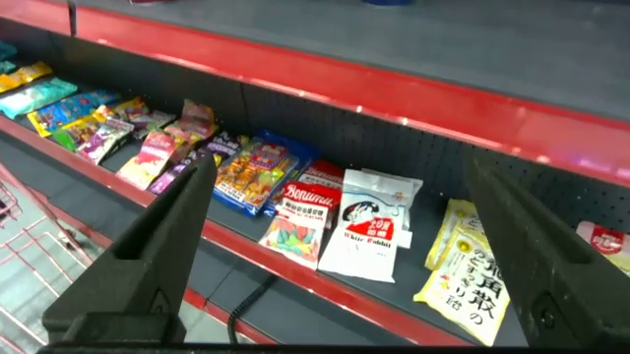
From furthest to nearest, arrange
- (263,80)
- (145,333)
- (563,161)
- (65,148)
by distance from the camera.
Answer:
(65,148), (263,80), (563,161), (145,333)

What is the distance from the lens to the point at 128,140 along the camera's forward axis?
0.888m

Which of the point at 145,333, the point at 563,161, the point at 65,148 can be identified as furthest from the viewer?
the point at 65,148

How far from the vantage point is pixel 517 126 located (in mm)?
245

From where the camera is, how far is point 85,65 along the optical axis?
1100 millimetres

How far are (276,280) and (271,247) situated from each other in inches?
16.28

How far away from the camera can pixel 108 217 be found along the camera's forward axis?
3.925ft

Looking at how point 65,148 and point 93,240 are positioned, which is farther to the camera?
point 93,240

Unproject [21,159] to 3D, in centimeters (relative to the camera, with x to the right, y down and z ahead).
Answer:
(-130.3, -8.5, 142.5)

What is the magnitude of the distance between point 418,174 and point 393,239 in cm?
19.0

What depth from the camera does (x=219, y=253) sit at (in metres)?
1.071

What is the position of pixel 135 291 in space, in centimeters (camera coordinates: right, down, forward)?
(-4.0, 2.5, 7.2)

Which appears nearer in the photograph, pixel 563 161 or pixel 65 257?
pixel 563 161

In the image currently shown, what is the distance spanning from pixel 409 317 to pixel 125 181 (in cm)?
70.0

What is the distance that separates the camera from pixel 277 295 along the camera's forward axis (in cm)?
97.7

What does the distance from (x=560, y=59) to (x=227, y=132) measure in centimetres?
75.3

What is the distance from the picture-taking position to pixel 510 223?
0.099 m

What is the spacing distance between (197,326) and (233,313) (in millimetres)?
170

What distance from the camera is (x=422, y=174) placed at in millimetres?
715

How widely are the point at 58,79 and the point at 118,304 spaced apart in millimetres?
1486

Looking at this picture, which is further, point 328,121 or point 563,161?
point 328,121

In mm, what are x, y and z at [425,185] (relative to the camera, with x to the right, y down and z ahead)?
(250, 15, 730)

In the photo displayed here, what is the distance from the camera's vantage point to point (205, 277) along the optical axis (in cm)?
102.1
